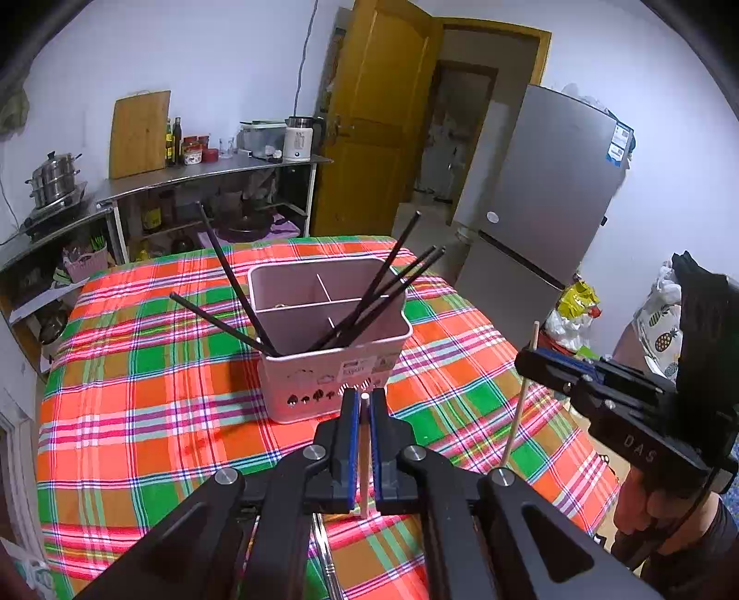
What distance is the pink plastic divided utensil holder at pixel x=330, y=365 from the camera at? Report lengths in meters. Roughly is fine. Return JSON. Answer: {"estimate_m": 0.25}
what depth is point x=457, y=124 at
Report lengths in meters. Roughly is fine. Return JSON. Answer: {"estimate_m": 2.95}
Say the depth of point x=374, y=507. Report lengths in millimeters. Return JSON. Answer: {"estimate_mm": 239}
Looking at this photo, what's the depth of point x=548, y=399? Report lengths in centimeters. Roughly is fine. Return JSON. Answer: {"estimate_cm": 37}
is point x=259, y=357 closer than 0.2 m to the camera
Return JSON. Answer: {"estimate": false}
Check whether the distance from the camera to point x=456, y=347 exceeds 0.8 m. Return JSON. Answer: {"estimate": false}
